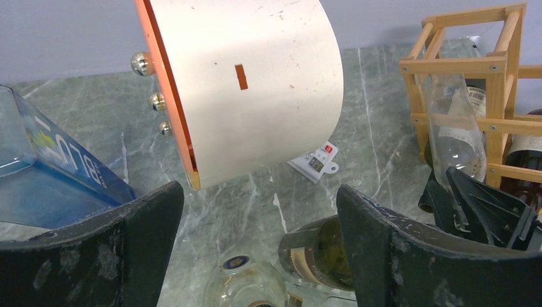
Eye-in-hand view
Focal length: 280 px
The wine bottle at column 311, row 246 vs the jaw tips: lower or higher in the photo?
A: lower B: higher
A
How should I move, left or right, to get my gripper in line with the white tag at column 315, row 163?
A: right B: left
A
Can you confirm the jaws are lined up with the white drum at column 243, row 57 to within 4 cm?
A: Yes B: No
A
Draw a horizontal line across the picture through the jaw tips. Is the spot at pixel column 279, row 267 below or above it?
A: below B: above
A
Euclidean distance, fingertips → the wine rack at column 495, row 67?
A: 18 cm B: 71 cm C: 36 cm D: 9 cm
C
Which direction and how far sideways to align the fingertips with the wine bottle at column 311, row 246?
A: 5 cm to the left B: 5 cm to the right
B
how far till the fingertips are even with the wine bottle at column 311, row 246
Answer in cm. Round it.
2 cm.
